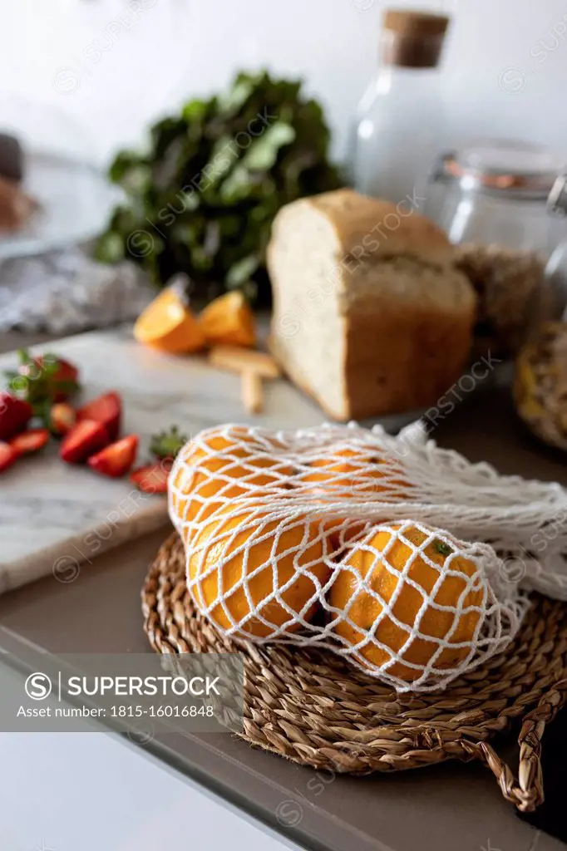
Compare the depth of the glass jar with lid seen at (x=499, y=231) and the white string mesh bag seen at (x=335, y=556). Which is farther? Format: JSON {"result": "glass jar with lid"}
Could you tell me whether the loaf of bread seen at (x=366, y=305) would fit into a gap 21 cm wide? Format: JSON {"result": true}
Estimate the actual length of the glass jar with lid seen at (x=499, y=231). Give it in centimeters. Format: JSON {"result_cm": 14.8}
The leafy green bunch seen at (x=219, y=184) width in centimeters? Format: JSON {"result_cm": 20.6}
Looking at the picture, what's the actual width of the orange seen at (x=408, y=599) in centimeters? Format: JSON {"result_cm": 7.1}
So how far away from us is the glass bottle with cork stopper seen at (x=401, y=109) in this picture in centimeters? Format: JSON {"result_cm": 92.0}
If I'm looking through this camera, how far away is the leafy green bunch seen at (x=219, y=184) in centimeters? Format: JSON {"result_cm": 96.0}
